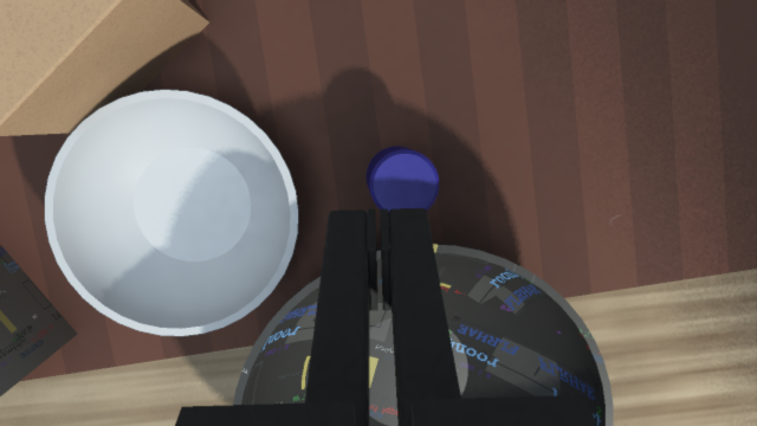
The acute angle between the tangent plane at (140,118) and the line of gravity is 27°.
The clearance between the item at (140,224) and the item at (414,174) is 2.8 centimeters.
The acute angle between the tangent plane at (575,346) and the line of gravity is 18°.
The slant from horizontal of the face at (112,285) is 69°.
